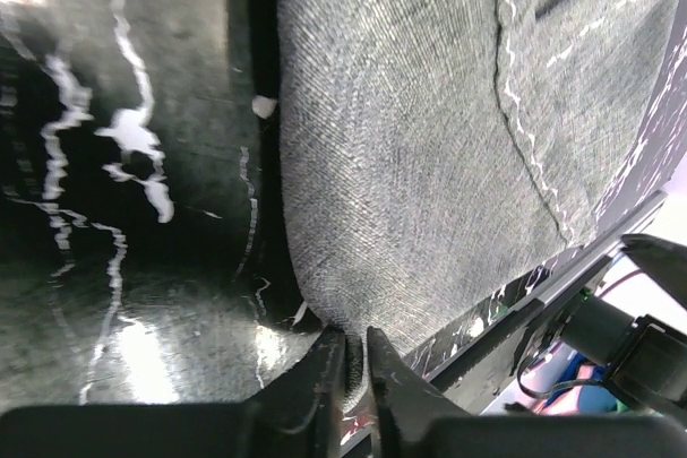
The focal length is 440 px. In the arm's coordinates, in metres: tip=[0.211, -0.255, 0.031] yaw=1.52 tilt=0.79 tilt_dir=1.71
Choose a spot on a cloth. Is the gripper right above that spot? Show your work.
Cloth: pixel (458, 132)
Going straight down, the gripper lands at: (355, 330)
Gap right in the picture ≈ 0.065 m
Gap up in the picture ≈ 0.045 m
Picture right, in the arm's axes = (cos(yaw), sin(yaw)) = (cos(1.52), sin(1.52)) = (0.051, 0.999)
Picture up, in the arm's axes = (-sin(yaw), cos(yaw)) = (-0.999, 0.051)
Move = gap right × picture right + gap up × picture up = 0.065 × (0.051, 0.999) + 0.045 × (-0.999, 0.051) = (-0.042, 0.067) m
New position = tip + move = (0.211, -0.255) + (-0.042, 0.067) = (0.169, -0.188) m
Length of the move = √((-0.042)² + 0.067²) = 0.079 m
Lined up (within 0.02 m)? 0.079 ≥ 0.02, so no
